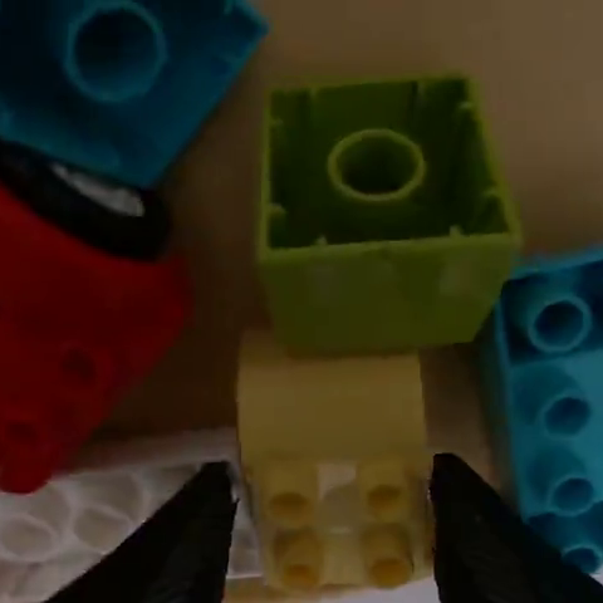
the white studded block located at (83, 515) alignment move from the gripper axis: 2 inches to the left; 0 inches down
range to the green block located at (385, 282) from gripper tips: 2 inches
the pale yellow studded block located at (339, 503) z-depth: 3 inches
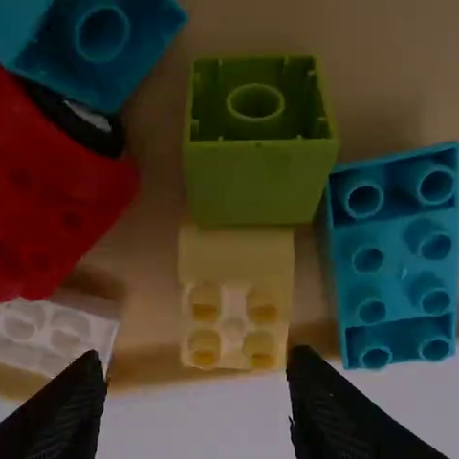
the blue brick located at (399, 254) alignment move from the gripper axis: 2 inches to the right; 1 inch up
range to the green brick located at (260, 182) from gripper tips: 2 inches
the white brick located at (16, 330) z-depth: 5 inches
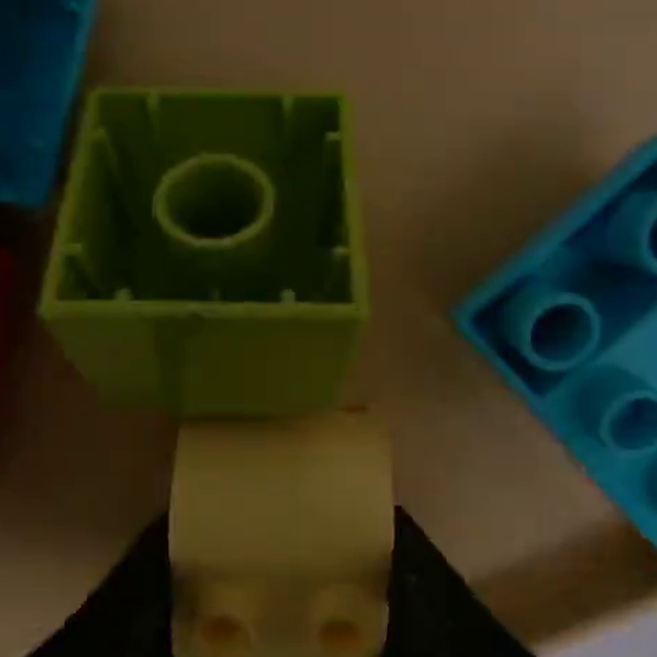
the open-sided green block located at (204, 339) alignment move from the gripper axis: 0 inches to the left; 2 inches up
range to the yellow block located at (281, 492) from gripper tips: 1 inch
the open-sided green block located at (204, 339) z-depth: 2 inches
